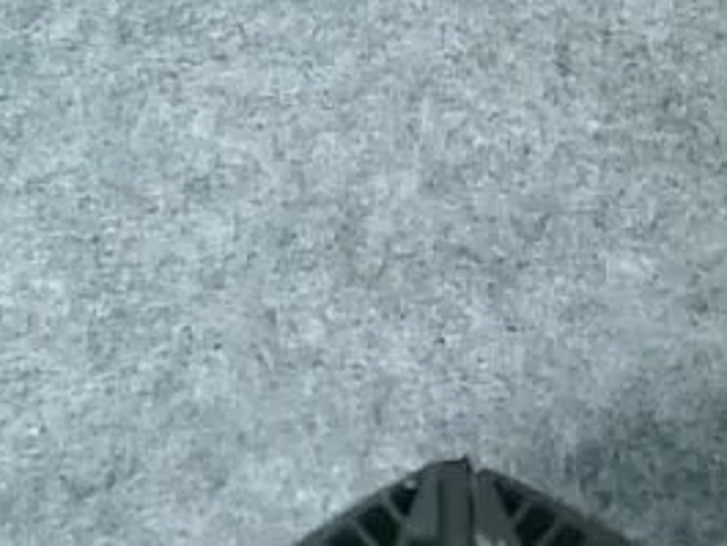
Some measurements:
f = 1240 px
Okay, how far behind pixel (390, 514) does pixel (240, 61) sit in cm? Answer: Pixel (240, 61) is farther by 7.6 centimeters.
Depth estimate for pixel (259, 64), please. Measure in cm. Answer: Roughly 19.8 centimeters from the viewpoint.
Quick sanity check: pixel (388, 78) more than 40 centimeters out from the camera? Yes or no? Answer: No
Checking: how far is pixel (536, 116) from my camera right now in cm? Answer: The depth is 18.9 centimeters.
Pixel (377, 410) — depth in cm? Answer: It's 17.4 centimeters away.
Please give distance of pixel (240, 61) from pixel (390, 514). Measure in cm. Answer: My estimate is 9.7 centimeters.
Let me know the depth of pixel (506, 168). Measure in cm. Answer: I'd estimate 18.6 centimeters.
